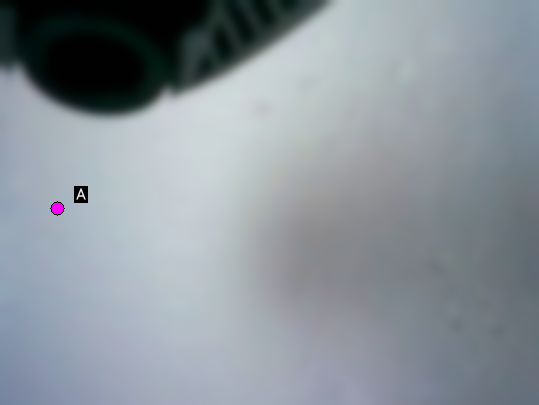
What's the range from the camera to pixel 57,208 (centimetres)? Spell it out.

twenty centimetres

